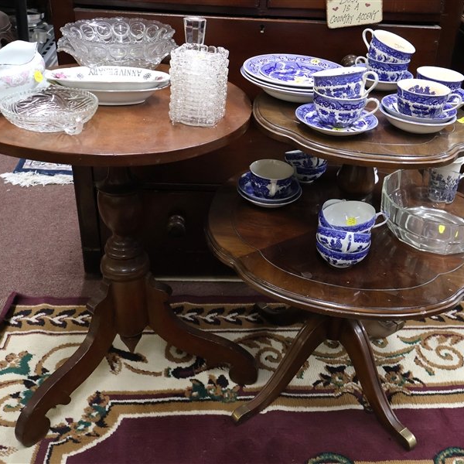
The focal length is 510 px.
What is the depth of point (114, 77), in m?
1.021
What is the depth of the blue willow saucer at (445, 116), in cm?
97.7
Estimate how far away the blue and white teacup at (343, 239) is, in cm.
100.1
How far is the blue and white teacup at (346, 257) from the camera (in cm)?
102.5
